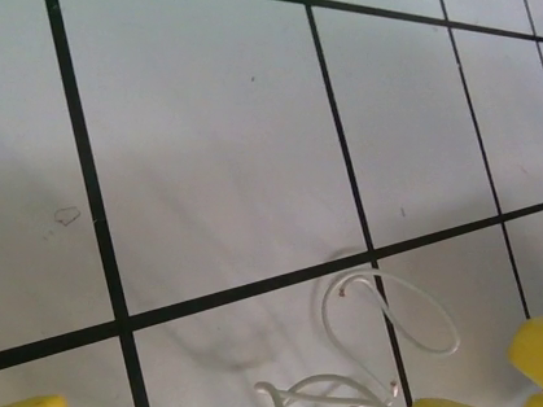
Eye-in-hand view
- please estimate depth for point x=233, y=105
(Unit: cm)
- approx. 16.6 cm
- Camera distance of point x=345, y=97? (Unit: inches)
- approx. 8.0 in
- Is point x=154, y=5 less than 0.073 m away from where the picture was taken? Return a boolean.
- false
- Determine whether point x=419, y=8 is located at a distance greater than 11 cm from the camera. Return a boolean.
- true
